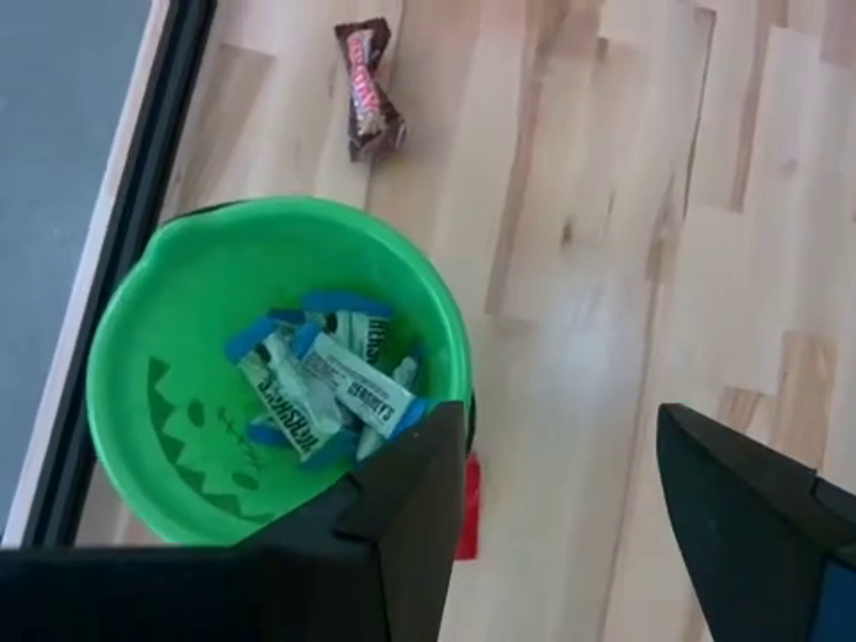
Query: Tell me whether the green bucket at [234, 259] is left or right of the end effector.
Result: Left for the green bucket at [234, 259].
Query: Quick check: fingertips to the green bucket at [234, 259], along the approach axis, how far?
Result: About 187 mm.
